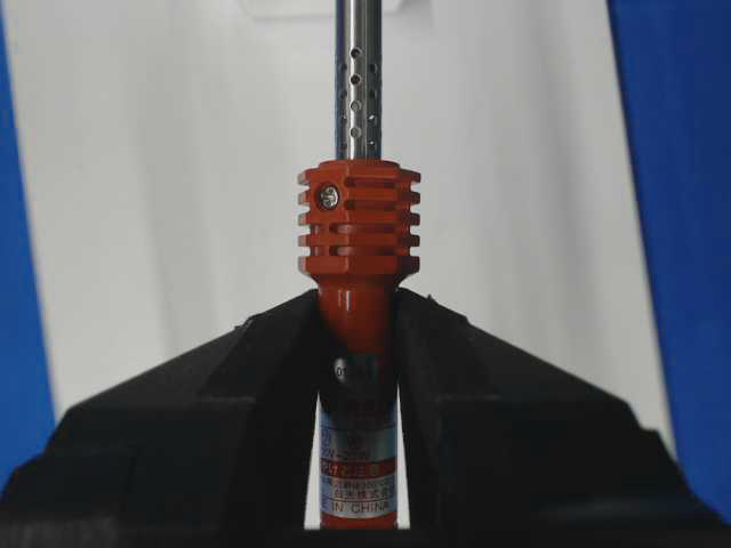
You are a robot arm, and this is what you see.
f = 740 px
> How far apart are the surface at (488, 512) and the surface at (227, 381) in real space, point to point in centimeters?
3.7 cm
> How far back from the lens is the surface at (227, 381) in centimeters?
9.1 cm
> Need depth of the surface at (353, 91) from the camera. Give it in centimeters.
15.2 cm
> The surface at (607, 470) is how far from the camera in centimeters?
7.1 cm
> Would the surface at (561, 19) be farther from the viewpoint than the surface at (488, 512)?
Yes
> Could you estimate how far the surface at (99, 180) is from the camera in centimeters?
25.8 cm
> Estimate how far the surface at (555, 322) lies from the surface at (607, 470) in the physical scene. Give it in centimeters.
21.5 cm
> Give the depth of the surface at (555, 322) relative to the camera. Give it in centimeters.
28.1 cm
